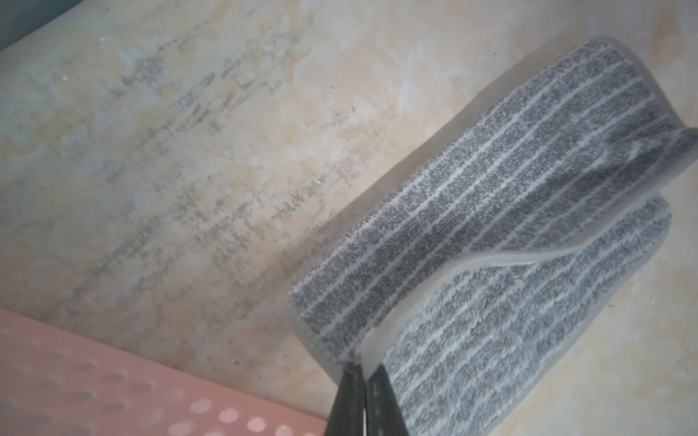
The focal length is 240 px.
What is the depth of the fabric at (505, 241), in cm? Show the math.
Actual span ≈ 14.0 cm
Edge pixels: (431, 159), (583, 327)
Span in pixels = √((583 − 431)² + (327 − 159)²) = 227 px
Distance = focal length × actual span ÷ span in pixels = 240 × 14.0 ÷ 227 = 14.8 cm
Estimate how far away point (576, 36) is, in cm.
17.0
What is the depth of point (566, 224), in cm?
14.2
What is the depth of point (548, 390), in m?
0.154
